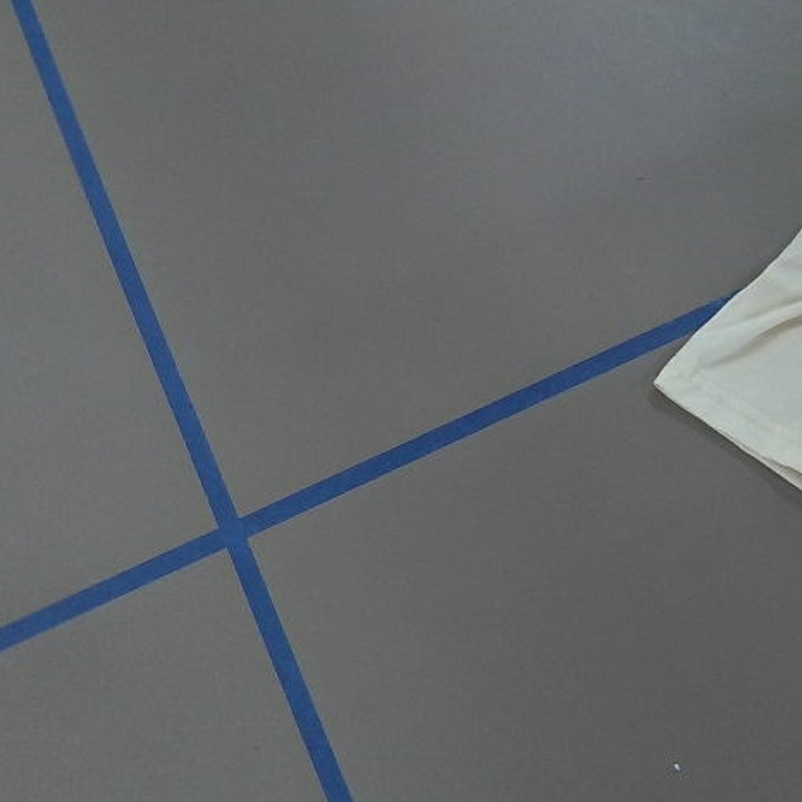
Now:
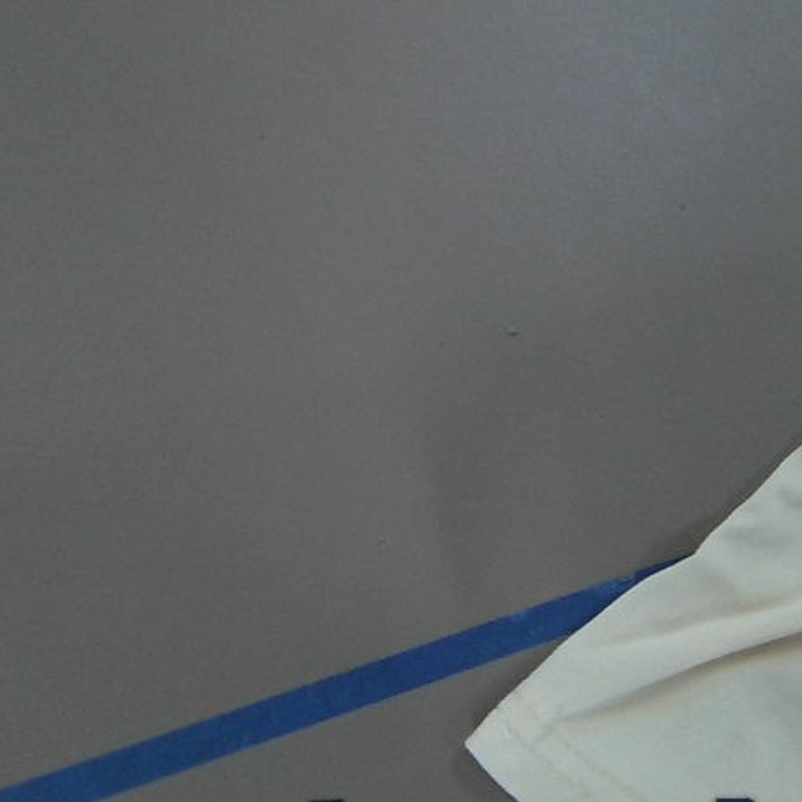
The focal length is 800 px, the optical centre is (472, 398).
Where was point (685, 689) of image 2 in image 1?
[767, 344]
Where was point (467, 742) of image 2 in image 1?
[655, 382]
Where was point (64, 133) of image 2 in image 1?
[384, 113]
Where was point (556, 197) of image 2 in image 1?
[652, 100]
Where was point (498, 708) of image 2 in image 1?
[667, 365]
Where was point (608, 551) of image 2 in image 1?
[713, 283]
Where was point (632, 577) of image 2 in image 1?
[728, 295]
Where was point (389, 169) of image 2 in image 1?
[557, 102]
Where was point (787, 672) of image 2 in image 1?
out of view
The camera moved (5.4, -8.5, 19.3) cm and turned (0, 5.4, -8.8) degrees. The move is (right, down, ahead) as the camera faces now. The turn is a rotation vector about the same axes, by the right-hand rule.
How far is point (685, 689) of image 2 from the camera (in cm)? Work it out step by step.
In image 1: (767, 344)
Lens distortion: small
With the camera's turn undone = (767, 344) rotated by (0, -5.4, 8.8) degrees = (689, 384)
Shift in y = 384 - 689 = -305 px
Pixels from centre = 384 - 398 = -14 px
Depth = (focal length × move down - pixels from centre × move ahead) / shift = (800 × (-8.5) - (-14) × 19.3) / (-305) = (-6800 - (-270.2)) / (-305) = -6529.8 / (-305) = 21.4 cm
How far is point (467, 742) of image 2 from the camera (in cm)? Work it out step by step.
In image 1: (655, 382)
Lens distortion: small
With the camera's turn undone = (655, 382) rotated by (0, -5.4, 8.8) degrees = (578, 404)
Shift in y = 404 - 742 = -338 px
Pixels from centre = 404 - 398 = 6 px
Depth = (focal length × move down - pixels from centre × move ahead) / shift = (800 × (-8.5) - 6 × 19.3) / (-338) = (-6800 - 115.8) / (-338) = -6915.8 / (-338) = 20.5 cm
